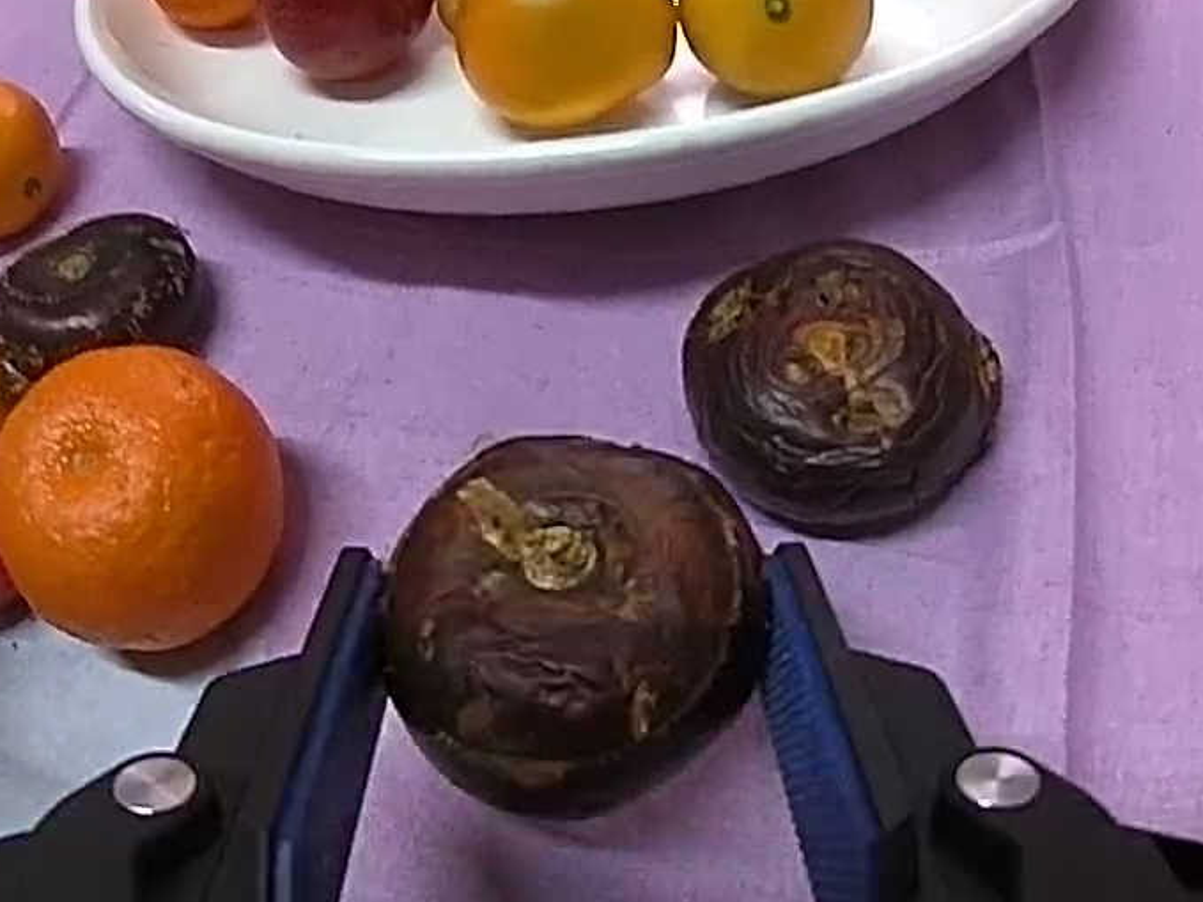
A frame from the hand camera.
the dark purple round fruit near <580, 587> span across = 3.9 cm
